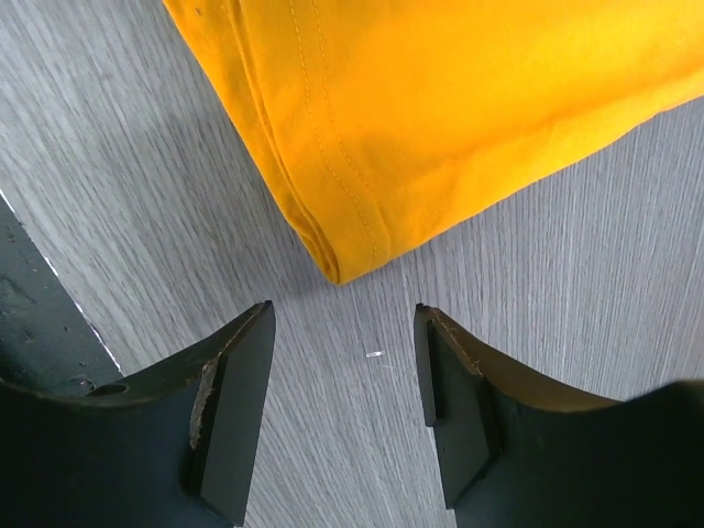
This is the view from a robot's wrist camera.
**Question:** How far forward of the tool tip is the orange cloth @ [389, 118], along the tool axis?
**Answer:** Around 4.3 centimeters to go.

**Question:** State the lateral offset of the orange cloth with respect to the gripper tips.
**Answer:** Around 1.4 centimeters right.

